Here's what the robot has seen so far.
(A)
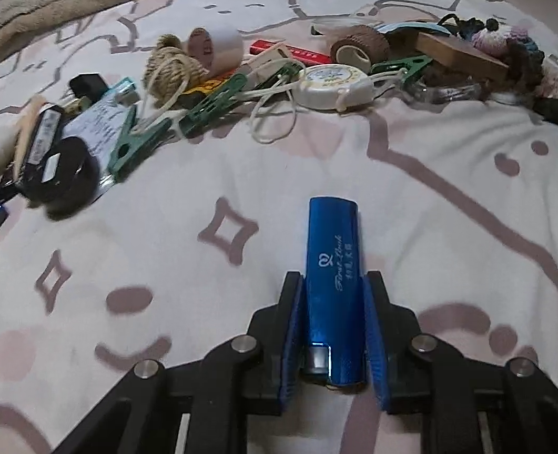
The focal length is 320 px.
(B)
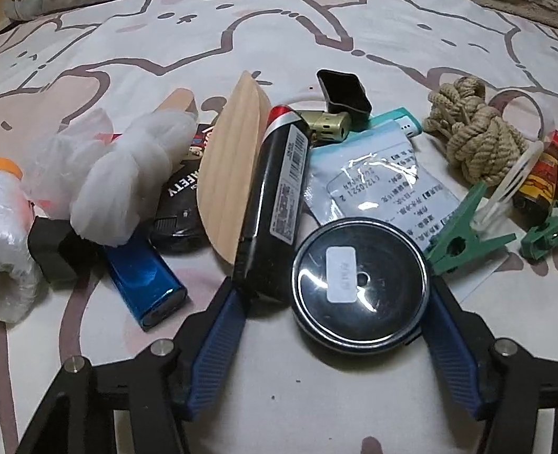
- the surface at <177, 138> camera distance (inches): 5
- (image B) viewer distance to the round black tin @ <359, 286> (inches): 4
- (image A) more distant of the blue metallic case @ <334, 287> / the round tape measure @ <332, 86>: round tape measure
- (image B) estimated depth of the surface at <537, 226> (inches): 5
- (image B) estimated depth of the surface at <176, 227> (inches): 5
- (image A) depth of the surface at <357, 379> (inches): 4
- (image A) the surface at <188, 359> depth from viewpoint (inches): 4
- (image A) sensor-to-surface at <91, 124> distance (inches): 8
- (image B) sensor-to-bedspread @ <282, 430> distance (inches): 3
